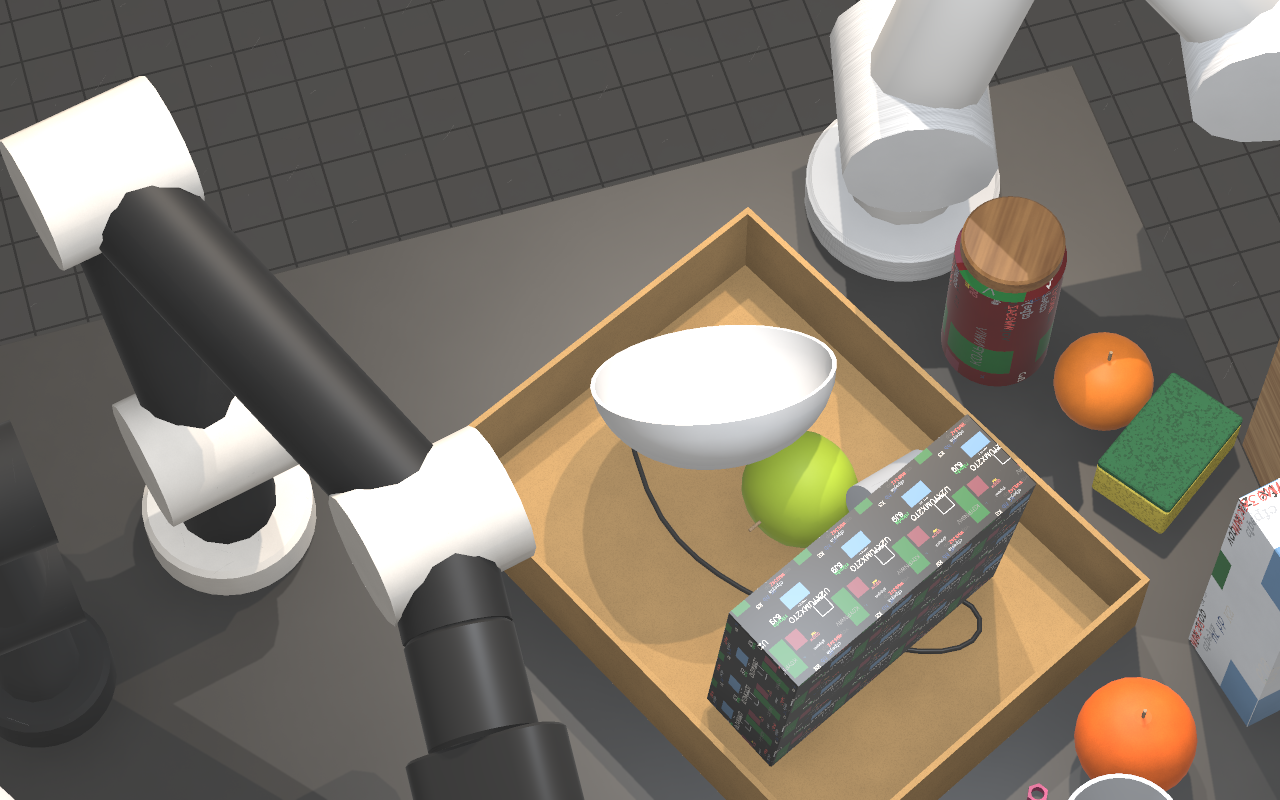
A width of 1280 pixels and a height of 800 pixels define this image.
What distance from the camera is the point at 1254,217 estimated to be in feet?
11.091

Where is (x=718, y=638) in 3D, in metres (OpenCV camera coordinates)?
(0.055, 0.166, 2.211)

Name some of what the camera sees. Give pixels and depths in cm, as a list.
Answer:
- sponge (1166,452): 223.5 cm
- box (867,589): 203.6 cm

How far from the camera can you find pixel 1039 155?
7.877ft

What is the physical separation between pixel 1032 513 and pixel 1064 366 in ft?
0.365

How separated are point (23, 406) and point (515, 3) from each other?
4.357 ft

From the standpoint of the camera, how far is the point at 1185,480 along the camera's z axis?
2225 millimetres

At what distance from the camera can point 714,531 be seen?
225.0 centimetres

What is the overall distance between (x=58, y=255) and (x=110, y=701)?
1.179 feet

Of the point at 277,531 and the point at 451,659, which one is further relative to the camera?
the point at 277,531

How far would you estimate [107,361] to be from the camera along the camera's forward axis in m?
2.321

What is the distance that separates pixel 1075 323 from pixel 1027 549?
19.1 cm

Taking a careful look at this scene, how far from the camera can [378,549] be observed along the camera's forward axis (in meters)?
1.939

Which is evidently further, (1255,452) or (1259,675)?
(1255,452)

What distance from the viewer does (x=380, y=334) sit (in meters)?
2.330

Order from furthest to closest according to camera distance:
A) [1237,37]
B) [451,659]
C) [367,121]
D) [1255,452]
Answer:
[367,121]
[1255,452]
[1237,37]
[451,659]

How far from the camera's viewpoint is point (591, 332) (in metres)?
2.244

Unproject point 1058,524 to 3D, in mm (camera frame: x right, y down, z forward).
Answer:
(290, 86, 2202)
